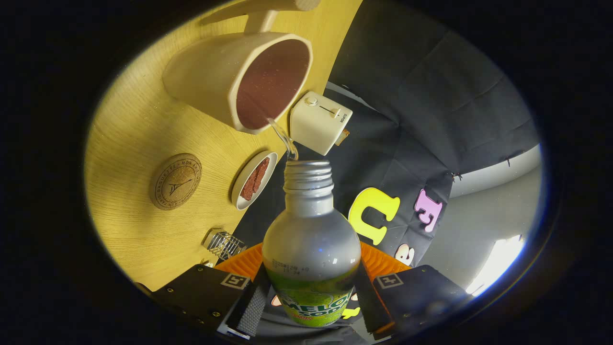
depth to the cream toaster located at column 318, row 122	383 millimetres
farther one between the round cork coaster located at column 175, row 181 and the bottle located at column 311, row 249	The round cork coaster
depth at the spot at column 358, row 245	91 millimetres
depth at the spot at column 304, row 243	78 millimetres
